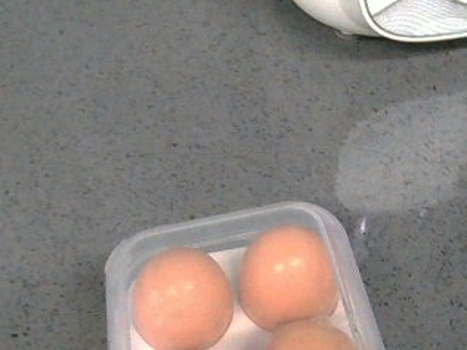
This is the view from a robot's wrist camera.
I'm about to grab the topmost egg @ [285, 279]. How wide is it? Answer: My estimate is 3.6 cm.
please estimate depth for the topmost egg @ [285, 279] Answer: Approximately 22.2 cm.
